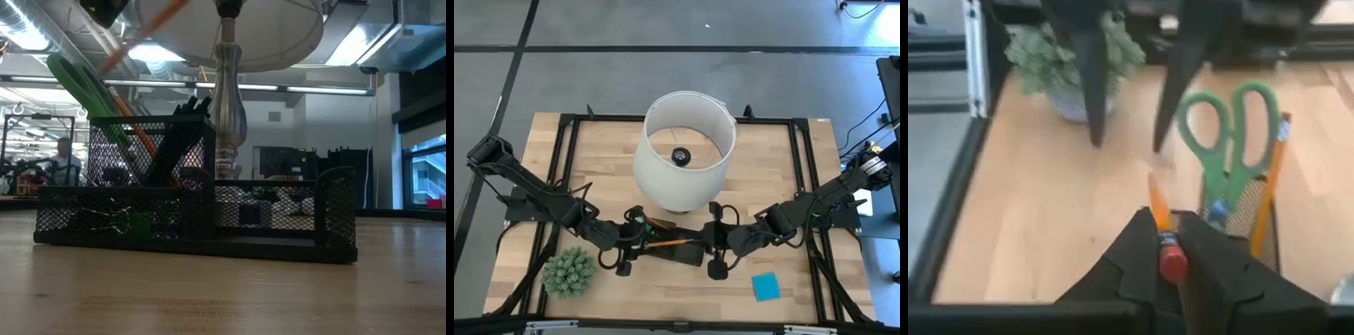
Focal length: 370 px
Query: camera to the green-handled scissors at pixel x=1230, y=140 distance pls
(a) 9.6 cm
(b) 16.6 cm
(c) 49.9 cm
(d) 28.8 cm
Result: d
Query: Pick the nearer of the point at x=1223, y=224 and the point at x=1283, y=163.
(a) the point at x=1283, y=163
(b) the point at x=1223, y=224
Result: b
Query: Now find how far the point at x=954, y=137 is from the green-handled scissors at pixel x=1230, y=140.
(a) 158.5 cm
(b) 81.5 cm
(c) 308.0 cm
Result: a
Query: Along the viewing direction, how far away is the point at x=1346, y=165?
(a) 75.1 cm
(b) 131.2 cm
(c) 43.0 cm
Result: c
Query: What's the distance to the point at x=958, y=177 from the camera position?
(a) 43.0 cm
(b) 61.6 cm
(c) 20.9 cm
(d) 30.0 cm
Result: a
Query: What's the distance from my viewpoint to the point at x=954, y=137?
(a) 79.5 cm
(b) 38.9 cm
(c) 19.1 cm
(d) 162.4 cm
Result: d
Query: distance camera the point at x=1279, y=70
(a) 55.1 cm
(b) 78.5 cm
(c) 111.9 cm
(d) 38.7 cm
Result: a
